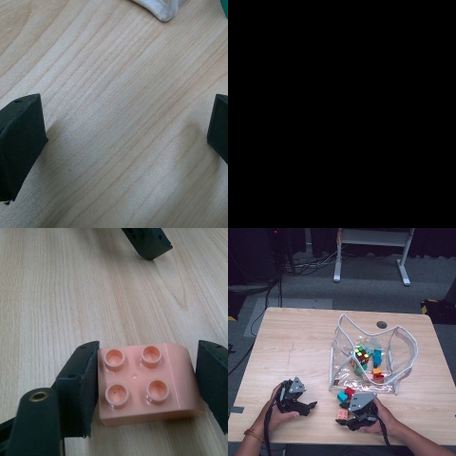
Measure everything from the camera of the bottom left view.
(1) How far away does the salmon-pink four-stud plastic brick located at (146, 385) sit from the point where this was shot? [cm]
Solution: The camera is 8 cm from the salmon-pink four-stud plastic brick located at (146, 385).
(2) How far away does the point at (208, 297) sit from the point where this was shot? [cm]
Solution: The camera is 13 cm from the point at (208, 297).
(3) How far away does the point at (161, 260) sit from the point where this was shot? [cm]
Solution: The camera is 16 cm from the point at (161, 260).
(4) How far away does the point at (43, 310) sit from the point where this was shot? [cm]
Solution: The camera is 14 cm from the point at (43, 310).
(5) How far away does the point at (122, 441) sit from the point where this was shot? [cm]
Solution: The camera is 9 cm from the point at (122, 441).
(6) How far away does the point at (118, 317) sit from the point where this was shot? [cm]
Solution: The camera is 13 cm from the point at (118, 317).
